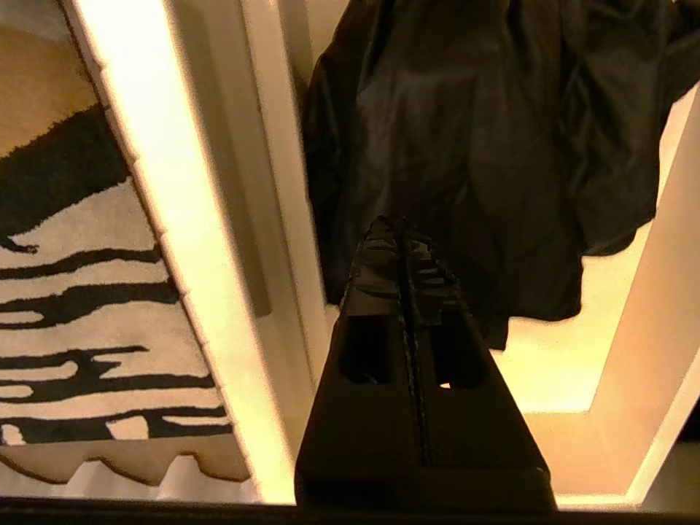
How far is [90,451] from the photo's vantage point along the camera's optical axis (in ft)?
2.733

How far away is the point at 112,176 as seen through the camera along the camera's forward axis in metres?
0.546

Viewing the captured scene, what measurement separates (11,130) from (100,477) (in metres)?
0.634

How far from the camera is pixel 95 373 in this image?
0.718 m

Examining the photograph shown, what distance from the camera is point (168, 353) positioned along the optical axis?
0.706m

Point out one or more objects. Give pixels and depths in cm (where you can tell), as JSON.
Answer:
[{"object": "patterned rug", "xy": [28, 292], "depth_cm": 62.6}, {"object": "bunchy umbrella fabric", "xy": [488, 131]}]

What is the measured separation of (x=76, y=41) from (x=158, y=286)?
30.7cm

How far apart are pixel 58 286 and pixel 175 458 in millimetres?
399

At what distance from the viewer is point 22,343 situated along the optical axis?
0.672 m

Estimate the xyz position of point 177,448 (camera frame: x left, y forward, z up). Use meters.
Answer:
(0.309, 0.835, -0.332)

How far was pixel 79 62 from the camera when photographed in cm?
47.4

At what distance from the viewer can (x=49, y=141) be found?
518 mm

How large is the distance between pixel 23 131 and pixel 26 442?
57.9 cm

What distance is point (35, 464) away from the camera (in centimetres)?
85.1

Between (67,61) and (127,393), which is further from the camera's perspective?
(127,393)

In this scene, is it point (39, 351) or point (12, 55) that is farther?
point (39, 351)

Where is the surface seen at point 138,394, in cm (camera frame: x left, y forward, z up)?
(33.9, 75.0, -21.2)
